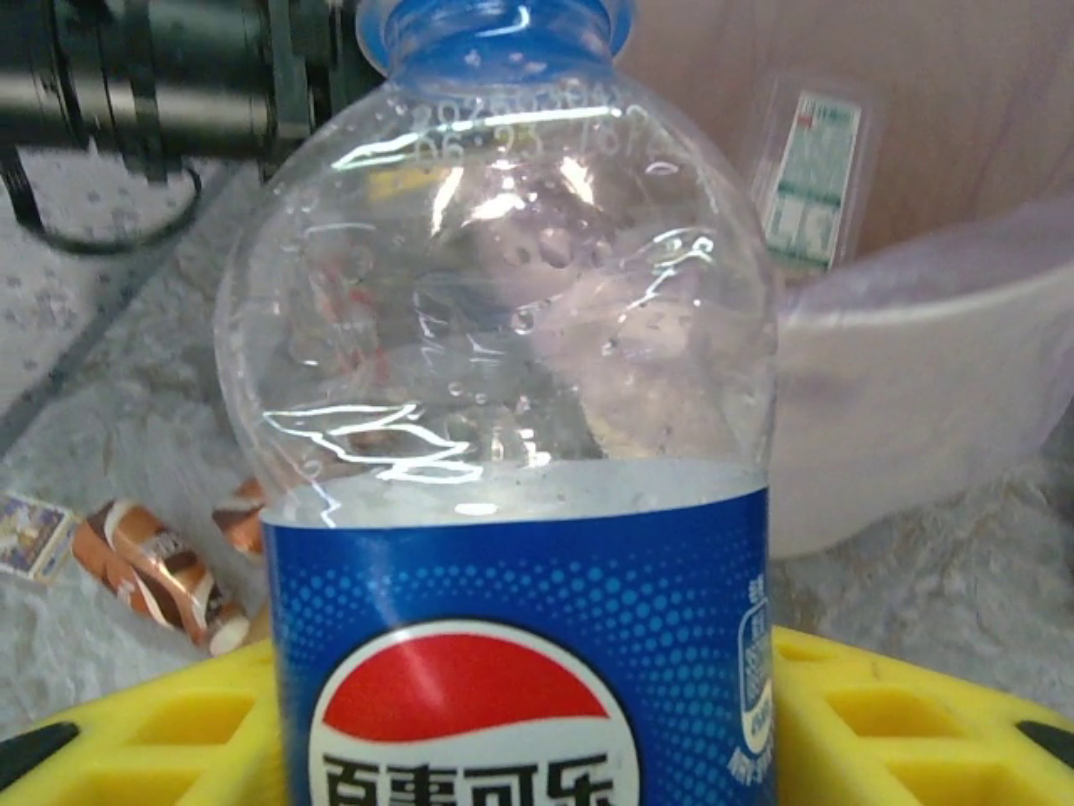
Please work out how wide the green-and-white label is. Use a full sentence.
The span of the green-and-white label from edge to edge is 2.7 centimeters.
